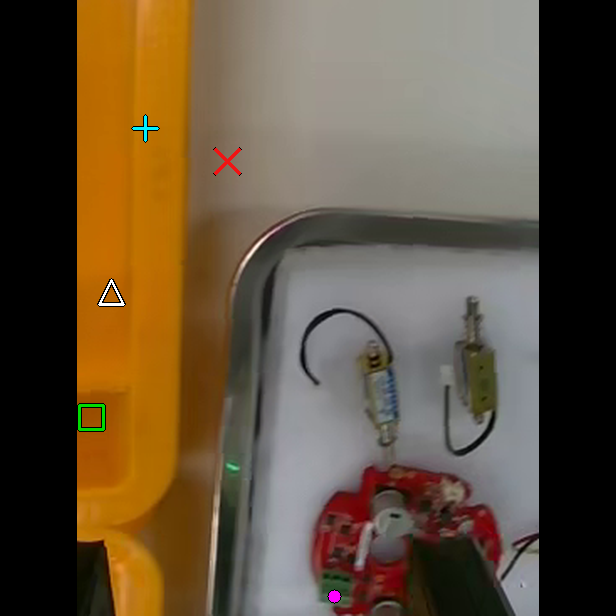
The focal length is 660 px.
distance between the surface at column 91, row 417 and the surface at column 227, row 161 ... 121 millimeters
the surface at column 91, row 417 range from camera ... 275 millimeters
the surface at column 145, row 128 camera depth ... 195 millimeters
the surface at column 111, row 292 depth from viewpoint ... 278 millimeters
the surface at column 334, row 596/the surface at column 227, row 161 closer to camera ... the surface at column 227, row 161
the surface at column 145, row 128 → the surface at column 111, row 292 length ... 101 millimeters
